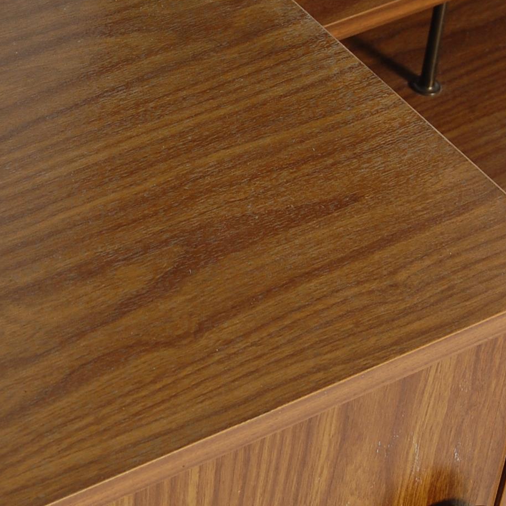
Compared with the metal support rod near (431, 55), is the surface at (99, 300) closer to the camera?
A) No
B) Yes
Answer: B
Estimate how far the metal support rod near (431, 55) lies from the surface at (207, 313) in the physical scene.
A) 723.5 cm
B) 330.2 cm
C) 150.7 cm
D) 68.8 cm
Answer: D
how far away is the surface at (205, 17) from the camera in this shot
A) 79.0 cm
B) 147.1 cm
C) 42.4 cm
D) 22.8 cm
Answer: B
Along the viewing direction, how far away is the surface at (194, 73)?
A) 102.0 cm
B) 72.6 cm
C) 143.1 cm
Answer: C
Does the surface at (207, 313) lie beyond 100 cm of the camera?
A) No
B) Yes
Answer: B
